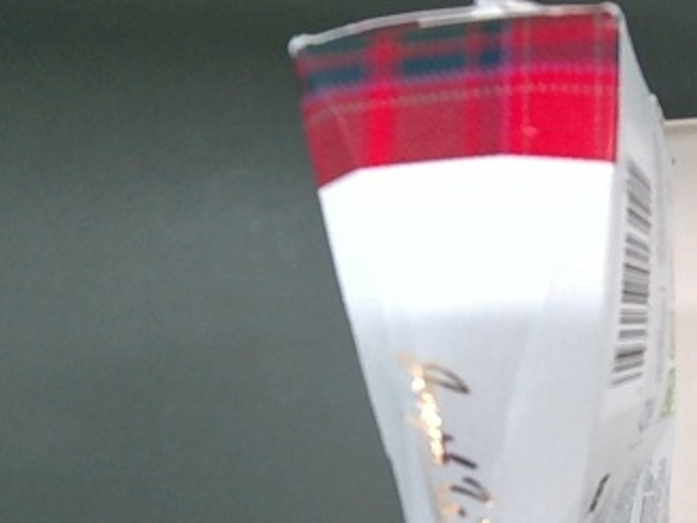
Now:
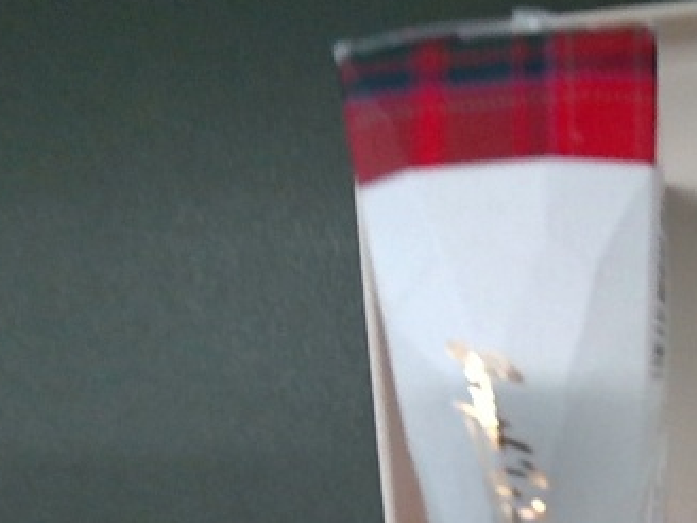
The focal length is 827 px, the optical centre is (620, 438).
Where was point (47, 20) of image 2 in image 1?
hidden
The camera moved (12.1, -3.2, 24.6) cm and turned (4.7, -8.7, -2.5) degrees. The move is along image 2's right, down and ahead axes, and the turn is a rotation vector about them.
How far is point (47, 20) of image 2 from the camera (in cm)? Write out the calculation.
Match in image 1: hidden, so can't triangulate
Estimated depth ≈ 21.6 cm
